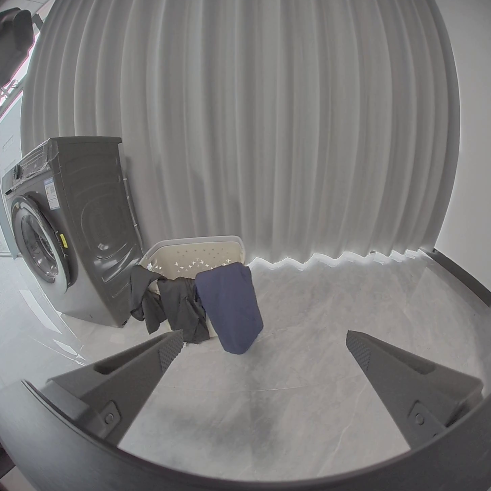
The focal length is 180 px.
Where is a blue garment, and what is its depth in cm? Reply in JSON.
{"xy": [224, 288], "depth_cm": 52.0}
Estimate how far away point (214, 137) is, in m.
0.81
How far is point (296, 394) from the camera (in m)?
0.47
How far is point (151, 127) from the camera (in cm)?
77.6
